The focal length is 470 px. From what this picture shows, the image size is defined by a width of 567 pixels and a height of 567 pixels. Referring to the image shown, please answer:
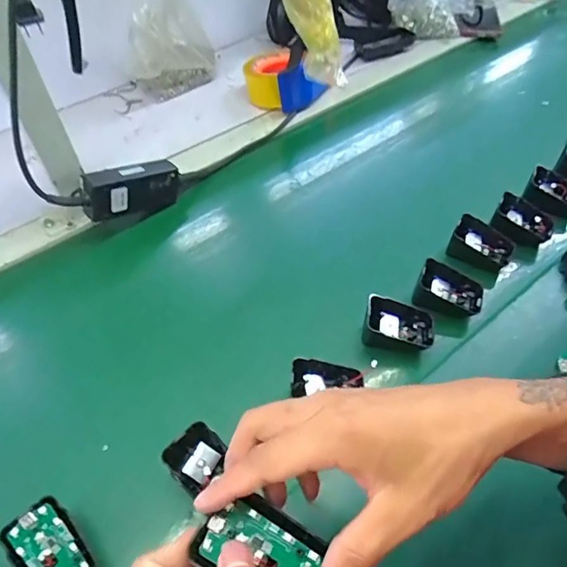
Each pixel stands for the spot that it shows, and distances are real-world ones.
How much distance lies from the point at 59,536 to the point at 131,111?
0.619 metres

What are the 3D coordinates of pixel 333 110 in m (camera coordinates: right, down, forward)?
(0.086, -0.296, 0.801)

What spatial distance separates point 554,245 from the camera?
1.809ft

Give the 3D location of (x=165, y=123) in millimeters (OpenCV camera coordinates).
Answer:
(-184, -251, 732)

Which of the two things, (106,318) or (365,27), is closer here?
(106,318)

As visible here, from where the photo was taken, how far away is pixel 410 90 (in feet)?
2.810

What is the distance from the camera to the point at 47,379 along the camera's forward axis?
60.9 centimetres

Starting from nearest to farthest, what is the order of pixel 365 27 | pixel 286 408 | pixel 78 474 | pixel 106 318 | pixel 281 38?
pixel 286 408
pixel 78 474
pixel 106 318
pixel 281 38
pixel 365 27

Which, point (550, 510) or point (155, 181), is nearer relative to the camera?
point (550, 510)

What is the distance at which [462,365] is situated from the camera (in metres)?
0.464

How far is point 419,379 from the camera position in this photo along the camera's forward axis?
0.472 meters

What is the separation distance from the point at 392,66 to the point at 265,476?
0.816 m

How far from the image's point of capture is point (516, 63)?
1.008 meters

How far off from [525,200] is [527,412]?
391mm

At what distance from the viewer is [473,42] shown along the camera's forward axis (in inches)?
35.01

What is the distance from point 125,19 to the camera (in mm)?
670

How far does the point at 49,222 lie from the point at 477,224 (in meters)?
0.516

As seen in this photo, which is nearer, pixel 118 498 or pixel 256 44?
pixel 118 498

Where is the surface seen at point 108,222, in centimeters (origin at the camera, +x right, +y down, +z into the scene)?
(-21.2, -7.3, 56.6)

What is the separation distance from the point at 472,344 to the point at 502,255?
0.130 metres

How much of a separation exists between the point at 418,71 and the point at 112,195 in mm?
620

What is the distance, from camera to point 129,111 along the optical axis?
74.8cm

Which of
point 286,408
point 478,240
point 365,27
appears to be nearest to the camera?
point 286,408
